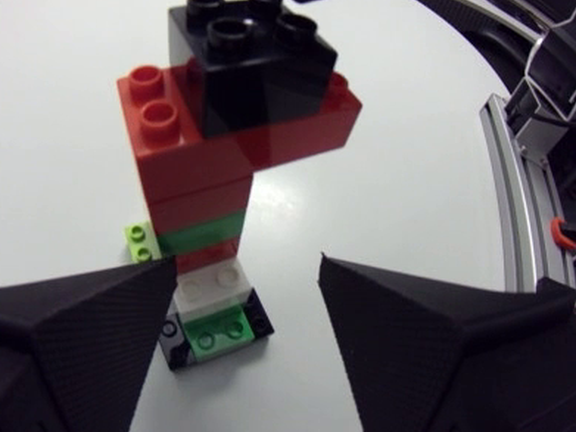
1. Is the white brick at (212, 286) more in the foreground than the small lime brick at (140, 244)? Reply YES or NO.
YES
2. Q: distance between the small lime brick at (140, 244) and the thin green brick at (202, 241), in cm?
approx. 9.2 cm
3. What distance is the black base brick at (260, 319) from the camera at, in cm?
approx. 18.5 cm
